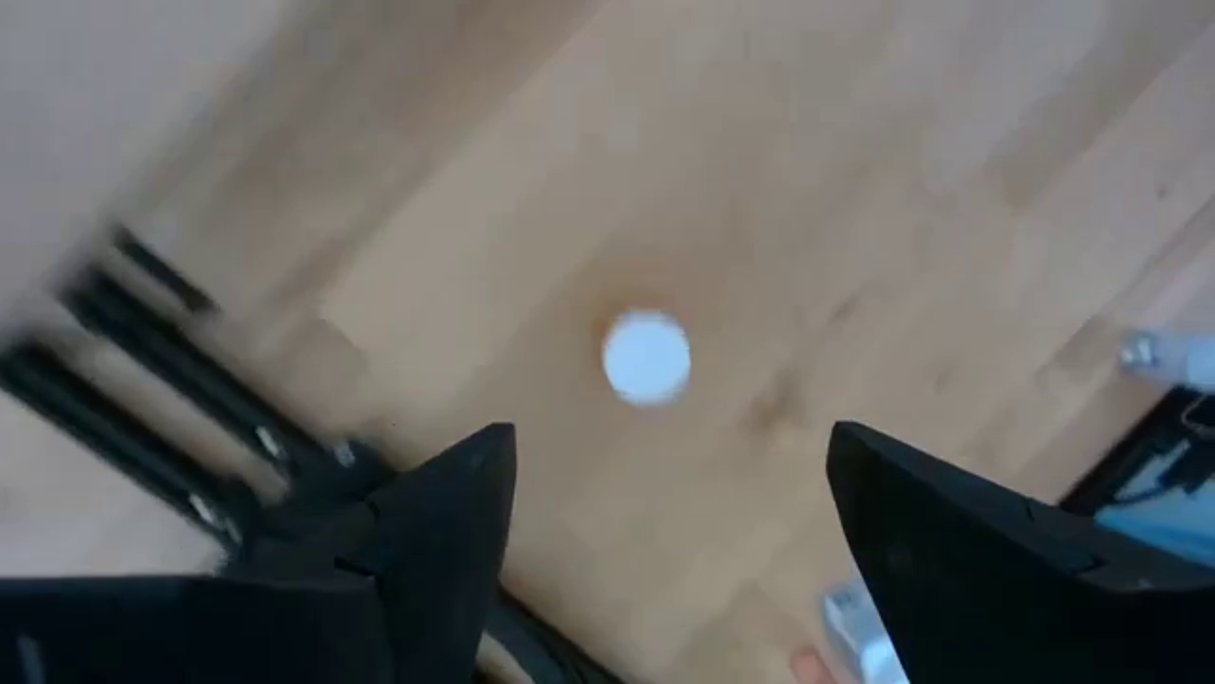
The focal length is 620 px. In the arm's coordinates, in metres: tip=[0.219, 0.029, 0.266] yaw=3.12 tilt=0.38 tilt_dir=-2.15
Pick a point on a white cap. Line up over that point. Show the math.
White cap: at (648, 352)
Where the gripper would land: (536, 367)
Gap right in the image ≈ 0.052 m
Gap up in the image ≈ 0.011 m
Image right, in the arm's axes = (cos(yaw), sin(yaw)) = (cos(3.12), sin(3.12)) = (-1.000, 0.022)
Image up, in the arm's axes = (-sin(yaw), cos(yaw)) = (-0.022, -1.000)
Move = gap right · image right + gap up · image up = 0.052 · (-1.000, 0.022) + 0.011 · (-0.022, -1.000) = (-0.052, -0.010) m
New position = tip + move = (0.219, 0.029) + (-0.052, -0.010) = (0.167, 0.019) m
Distance to move = √((-0.052)² + (-0.010)²) = 0.053 m
Lined up before moving (within 0.02 m)? 0.053 ≥ 0.02, so no
